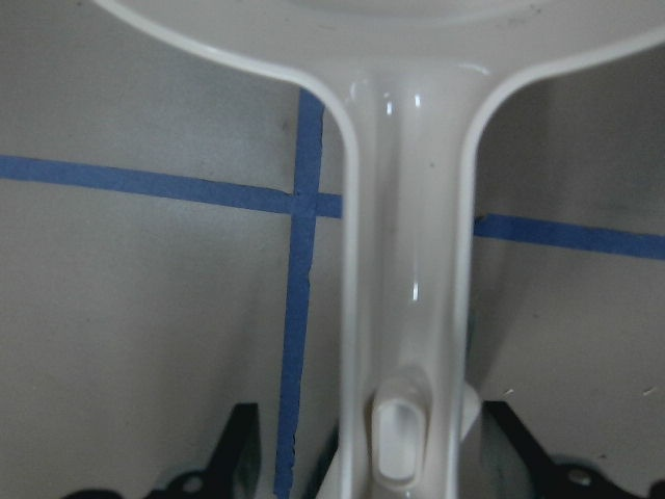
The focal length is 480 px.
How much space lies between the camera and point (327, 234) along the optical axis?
0.634 ft

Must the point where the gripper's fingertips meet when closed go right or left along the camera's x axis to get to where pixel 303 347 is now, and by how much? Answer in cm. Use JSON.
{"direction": "left", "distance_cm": 2.6}

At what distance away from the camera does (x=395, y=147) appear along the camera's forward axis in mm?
140

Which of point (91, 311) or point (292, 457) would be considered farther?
point (292, 457)

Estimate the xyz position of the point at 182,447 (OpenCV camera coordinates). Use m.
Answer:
(-0.080, 0.104, 0.254)

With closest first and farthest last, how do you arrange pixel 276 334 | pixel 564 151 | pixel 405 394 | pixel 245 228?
pixel 405 394 → pixel 564 151 → pixel 245 228 → pixel 276 334

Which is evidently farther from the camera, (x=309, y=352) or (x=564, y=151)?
(x=309, y=352)

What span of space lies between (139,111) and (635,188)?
0.184m

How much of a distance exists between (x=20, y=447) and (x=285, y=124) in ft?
0.793

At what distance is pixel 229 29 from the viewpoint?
12.2cm

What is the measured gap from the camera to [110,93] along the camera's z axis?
0.590 feet

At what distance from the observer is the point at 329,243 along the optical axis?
19.5 centimetres

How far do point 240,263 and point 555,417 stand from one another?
157 mm

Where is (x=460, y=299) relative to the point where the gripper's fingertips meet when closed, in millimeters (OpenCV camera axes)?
(36, -39, 22)

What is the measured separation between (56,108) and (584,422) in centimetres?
25.9

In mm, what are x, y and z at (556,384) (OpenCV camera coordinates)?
(97, 58, 211)

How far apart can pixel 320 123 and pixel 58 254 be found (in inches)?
5.16

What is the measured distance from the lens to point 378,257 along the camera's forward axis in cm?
17.2

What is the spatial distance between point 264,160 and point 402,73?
73 mm

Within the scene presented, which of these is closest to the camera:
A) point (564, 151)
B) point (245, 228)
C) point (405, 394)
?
point (405, 394)

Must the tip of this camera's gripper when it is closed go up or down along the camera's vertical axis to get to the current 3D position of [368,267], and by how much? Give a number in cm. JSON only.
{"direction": "up", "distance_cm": 5.2}

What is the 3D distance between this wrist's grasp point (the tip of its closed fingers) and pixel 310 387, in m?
0.070

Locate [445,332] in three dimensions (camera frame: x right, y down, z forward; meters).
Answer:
(0.041, 0.030, 0.176)

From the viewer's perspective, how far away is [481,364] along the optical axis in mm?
211

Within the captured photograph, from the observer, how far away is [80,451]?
0.265m

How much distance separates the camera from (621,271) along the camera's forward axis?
7.32 inches

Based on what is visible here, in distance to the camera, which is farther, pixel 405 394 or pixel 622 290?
pixel 622 290
